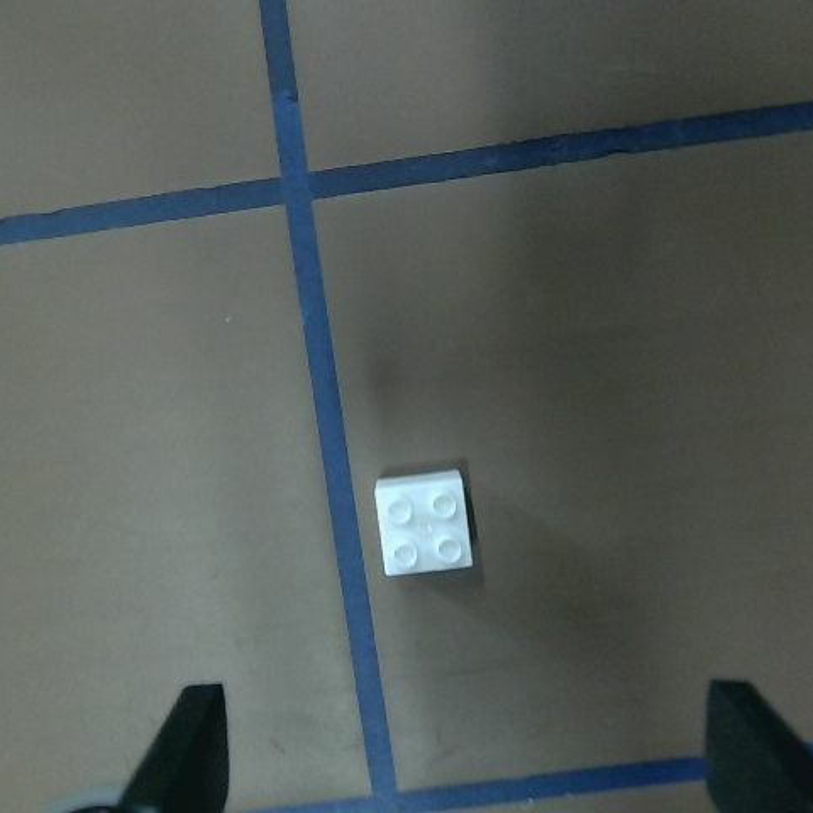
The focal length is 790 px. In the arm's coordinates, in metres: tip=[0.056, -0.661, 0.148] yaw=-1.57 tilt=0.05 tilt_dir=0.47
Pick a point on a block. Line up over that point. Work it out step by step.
Block: at (422, 507)
Spot straight below the gripper: (454, 544)
Offset right in the image ≈ -0.011 m
Offset up in the image ≈ 0.013 m
Image right, in the arm's axes = (cos(yaw), sin(yaw)) = (cos(-1.57), sin(-1.57)) = (0.001, -1.000)
Image up, in the arm's axes = (-sin(yaw), cos(yaw)) = (1.000, 0.001)
Move = offset right * image right + offset up * image up = -0.011 * (0.001, -1.000) + 0.013 * (1.000, 0.001) = (0.013, 0.011) m
Goal = tip + move = (0.056, -0.661) + (0.013, 0.011) = (0.069, -0.650) m
Length of the move = sqrt(0.013^2 + 0.011^2) = 0.017 m
Lined up to begin with (within 0.02 m)? 0.017 < 0.02, so yes
